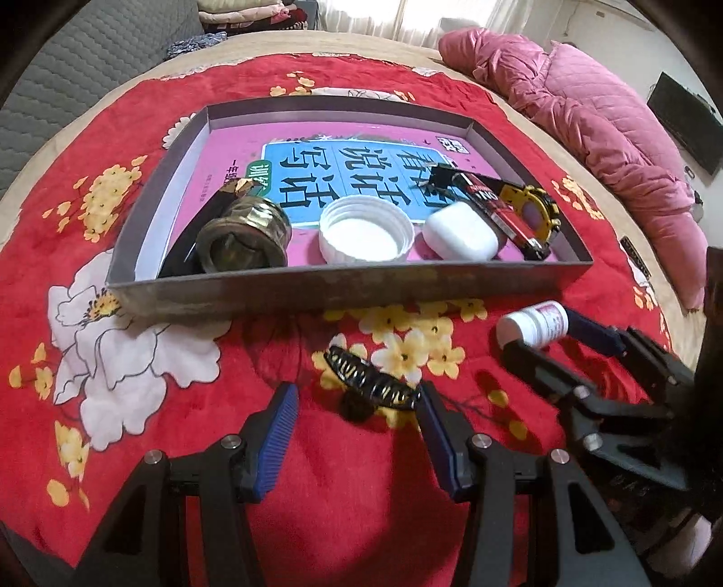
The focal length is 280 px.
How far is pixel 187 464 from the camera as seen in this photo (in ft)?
0.217

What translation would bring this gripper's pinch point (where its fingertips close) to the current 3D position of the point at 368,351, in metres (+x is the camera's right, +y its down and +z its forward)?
(0.005, -0.017, 0.006)

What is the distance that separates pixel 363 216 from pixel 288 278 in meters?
0.072

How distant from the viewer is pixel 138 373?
0.315ft

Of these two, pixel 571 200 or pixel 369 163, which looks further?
pixel 571 200

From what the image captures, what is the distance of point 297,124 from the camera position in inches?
8.79

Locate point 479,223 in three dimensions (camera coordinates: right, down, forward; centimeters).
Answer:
(7.4, -5.6, 15.2)

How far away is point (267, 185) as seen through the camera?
0.556 feet

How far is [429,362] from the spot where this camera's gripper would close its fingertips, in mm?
39

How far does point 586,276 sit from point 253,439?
0.283 m

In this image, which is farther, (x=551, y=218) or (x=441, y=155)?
(x=441, y=155)

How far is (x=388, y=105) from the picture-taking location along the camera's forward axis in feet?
0.758

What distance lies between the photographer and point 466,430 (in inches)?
3.20

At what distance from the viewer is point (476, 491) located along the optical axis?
0.059 meters

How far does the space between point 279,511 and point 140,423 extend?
0.071 m

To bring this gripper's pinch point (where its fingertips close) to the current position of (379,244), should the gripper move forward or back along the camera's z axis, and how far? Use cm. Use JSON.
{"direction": "forward", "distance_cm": 2.2}

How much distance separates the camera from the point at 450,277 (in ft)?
0.422

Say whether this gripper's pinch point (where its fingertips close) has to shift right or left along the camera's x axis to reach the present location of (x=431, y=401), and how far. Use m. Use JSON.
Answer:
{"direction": "right", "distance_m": 0.028}

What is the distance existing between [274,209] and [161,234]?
0.282ft

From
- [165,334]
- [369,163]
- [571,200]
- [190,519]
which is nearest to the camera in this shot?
[190,519]

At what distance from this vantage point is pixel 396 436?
0.376ft

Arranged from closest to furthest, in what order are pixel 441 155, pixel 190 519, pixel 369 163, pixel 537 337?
pixel 190 519 → pixel 537 337 → pixel 369 163 → pixel 441 155

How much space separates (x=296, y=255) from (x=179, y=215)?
0.092 meters

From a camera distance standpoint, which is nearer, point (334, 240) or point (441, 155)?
point (334, 240)

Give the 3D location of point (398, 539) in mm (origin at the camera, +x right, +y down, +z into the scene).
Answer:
(17, 95, 88)

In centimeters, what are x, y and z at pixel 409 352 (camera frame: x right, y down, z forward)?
(2.6, 1.9, 13.8)

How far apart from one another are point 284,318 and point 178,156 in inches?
6.35
